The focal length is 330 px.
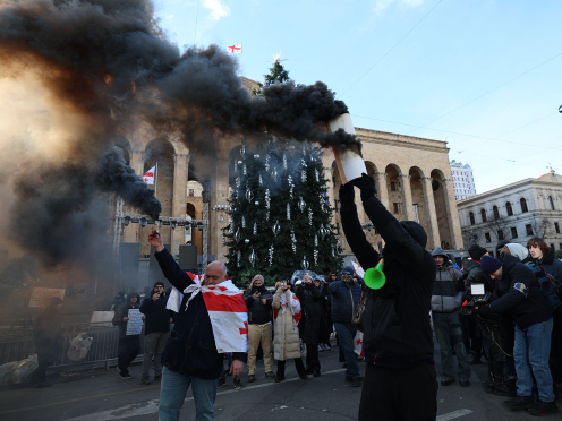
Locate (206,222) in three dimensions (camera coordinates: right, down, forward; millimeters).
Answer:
(-3722, 625, 17942)

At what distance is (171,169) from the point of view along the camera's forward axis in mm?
24493

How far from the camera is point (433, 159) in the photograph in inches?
1375

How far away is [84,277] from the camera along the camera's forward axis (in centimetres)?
831

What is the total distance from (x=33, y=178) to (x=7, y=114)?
92 centimetres

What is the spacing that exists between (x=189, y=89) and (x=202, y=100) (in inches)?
7.1

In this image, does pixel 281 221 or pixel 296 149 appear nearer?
pixel 296 149

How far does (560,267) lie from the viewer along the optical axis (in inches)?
186

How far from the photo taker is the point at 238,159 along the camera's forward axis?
275 inches

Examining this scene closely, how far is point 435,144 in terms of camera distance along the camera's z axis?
35307 mm

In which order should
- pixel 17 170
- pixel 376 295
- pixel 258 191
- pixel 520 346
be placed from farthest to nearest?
pixel 258 191 > pixel 17 170 > pixel 520 346 > pixel 376 295

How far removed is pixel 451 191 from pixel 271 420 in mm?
35868

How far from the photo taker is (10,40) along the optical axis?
4.30 metres

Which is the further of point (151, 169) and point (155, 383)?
point (151, 169)

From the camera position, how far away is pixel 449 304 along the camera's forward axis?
534 centimetres

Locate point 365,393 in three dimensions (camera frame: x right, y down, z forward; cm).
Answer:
(54, 116, 204)

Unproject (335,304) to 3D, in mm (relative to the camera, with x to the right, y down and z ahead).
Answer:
(1134, 1907, 6604)

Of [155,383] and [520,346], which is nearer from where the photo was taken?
[520,346]

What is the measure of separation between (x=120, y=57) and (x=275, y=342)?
18.0ft

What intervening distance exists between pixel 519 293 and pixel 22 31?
6.57 m

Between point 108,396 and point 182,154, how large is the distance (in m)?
4.84

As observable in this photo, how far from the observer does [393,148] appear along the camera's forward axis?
3349 centimetres

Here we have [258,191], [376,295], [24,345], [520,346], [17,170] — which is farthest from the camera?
[258,191]
